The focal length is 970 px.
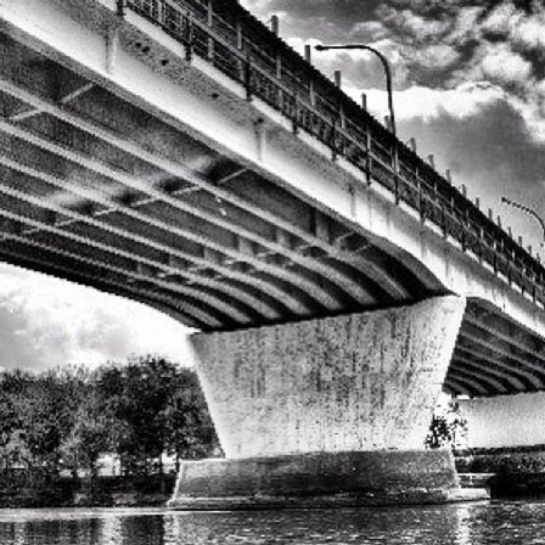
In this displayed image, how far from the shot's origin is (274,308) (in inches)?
1541

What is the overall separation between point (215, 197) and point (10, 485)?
56694mm

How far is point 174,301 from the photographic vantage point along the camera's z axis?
38.7 m

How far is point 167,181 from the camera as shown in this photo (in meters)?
24.1

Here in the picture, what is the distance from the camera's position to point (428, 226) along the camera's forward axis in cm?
3309

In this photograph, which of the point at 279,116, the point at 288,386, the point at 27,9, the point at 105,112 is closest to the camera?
the point at 27,9

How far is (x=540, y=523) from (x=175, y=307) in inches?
920

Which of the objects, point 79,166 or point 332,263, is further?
point 332,263

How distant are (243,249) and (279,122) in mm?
7627

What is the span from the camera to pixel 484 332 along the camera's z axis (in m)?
49.0

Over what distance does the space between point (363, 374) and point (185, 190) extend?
15.1 metres

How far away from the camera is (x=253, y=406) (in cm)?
3941

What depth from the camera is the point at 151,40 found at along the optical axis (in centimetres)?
1850

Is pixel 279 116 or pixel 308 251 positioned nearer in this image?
pixel 279 116

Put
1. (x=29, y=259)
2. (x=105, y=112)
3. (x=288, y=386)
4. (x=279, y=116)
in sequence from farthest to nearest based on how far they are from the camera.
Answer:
(x=288, y=386) > (x=29, y=259) > (x=279, y=116) > (x=105, y=112)

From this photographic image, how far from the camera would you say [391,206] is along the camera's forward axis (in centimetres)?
3040

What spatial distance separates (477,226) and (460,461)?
22.2 metres

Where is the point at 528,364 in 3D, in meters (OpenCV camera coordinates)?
(16.14, 5.79, 61.37)

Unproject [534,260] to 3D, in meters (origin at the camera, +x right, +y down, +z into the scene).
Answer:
(13.56, -0.60, 50.48)

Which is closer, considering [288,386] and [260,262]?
[260,262]

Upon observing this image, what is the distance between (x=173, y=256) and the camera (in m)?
31.6

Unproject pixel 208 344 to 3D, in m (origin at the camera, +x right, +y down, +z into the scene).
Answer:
(-2.74, 3.10, 41.51)

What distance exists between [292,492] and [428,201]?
11.3 m
